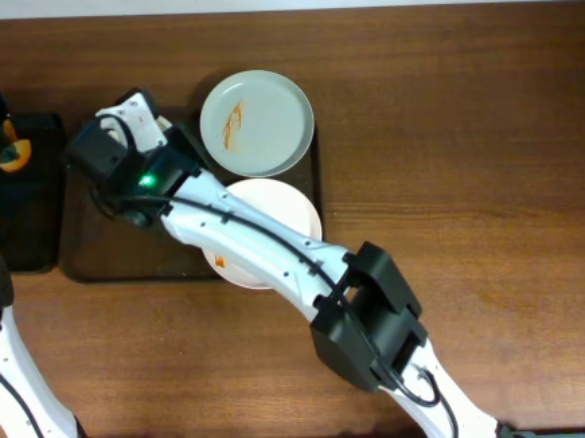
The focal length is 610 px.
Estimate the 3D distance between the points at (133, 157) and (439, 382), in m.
0.383
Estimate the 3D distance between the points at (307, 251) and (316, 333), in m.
0.070
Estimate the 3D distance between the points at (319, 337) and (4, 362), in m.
0.306
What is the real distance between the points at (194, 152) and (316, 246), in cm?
26.7
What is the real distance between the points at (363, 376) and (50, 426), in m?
0.337
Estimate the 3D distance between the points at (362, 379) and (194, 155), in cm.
34.0
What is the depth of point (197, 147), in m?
0.746
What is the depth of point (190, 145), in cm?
74.6
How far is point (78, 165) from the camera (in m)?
0.658
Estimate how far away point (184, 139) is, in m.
0.743
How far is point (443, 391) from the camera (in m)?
0.608
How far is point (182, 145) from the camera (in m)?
0.748
